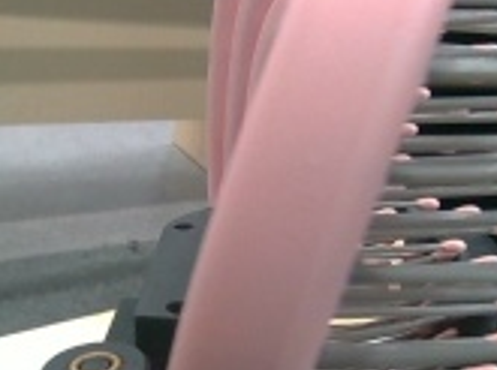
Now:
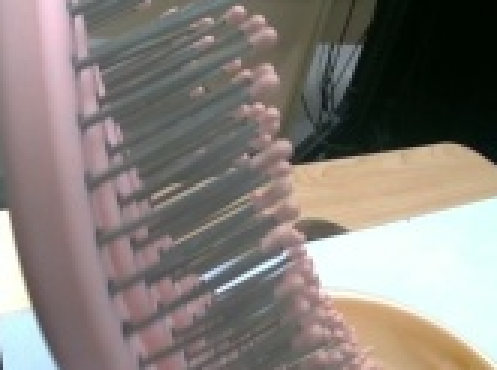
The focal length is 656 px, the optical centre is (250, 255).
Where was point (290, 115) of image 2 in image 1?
hidden
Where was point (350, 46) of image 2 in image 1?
hidden
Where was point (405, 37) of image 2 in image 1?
hidden
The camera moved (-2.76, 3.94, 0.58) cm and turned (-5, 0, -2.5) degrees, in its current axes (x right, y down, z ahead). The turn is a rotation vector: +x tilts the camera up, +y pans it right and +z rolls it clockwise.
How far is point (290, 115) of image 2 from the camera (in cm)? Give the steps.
Match in image 1: hidden, so can't triangulate
Estimated depth ≈ 195.4 cm
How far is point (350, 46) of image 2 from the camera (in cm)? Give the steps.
Match in image 1: hidden, so can't triangulate
Estimated depth ≈ 188.5 cm
